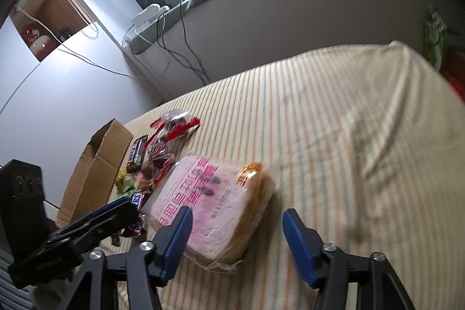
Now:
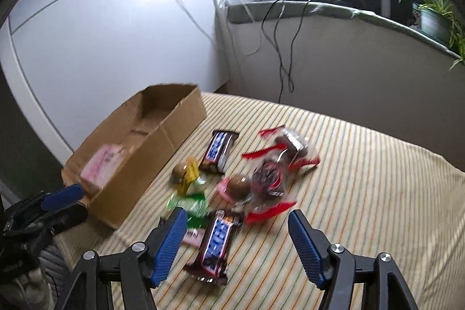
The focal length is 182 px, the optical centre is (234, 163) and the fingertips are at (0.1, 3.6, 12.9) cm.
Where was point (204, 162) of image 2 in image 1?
[128, 165]
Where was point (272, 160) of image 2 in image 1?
[156, 138]
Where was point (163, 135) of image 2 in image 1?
[102, 162]
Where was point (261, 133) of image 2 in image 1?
[151, 125]
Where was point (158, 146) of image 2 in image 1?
[102, 171]
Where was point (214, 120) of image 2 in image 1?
[138, 135]
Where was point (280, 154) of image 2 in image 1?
[161, 132]
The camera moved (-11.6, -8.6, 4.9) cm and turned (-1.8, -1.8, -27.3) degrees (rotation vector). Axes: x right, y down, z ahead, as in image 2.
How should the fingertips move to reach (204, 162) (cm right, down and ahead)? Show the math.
Same point in image 1: (128, 165)
Lens distortion: too large to triangulate
Estimated depth ~ 22.6 cm
Right of the camera = (x - centre x) * depth / focal length = (204 - 234) * 22.6 / 182 = -3.7 cm
Down from the camera = (y - centre y) * depth / focal length = (162 - 163) * 22.6 / 182 = -0.1 cm
From the fingertips = (right, down, depth) - fingertips = (-3.7, -0.1, 22.6) - (0.1, 3.6, 12.9) = (-3.8, -3.7, 9.7) cm
Would the fingertips close on that exact spot? no
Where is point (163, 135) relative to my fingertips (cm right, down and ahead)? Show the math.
Same point in image 1: (102, 162)
Lens distortion: too large to triangulate
Estimated depth ~ 23.5 cm
Right of the camera ~ -9.9 cm
Down from the camera ~ -3.9 cm
From the fingertips = (right, down, depth) - fingertips = (-9.9, -3.9, 23.5) - (0.1, 3.6, 12.9) = (-10.0, -7.5, 10.6) cm
Would the fingertips close on that exact spot? no
